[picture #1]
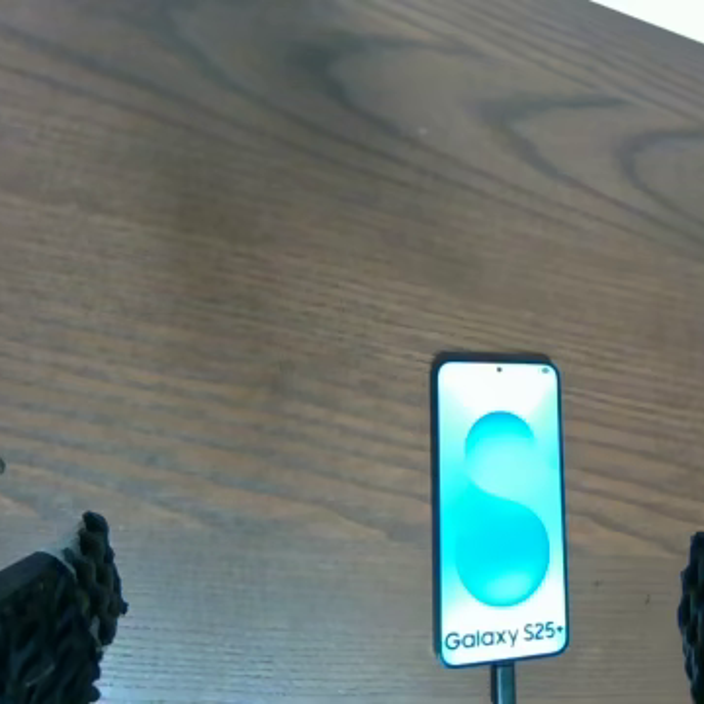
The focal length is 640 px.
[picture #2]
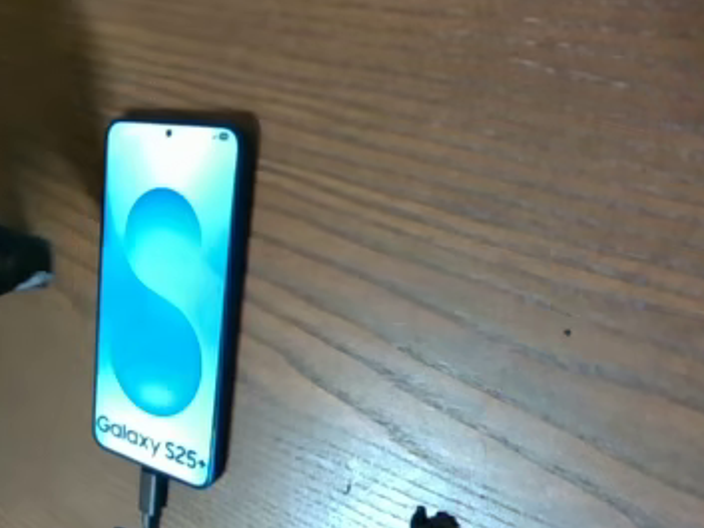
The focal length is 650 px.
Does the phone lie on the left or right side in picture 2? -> left
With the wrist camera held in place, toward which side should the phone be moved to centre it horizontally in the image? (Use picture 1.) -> left
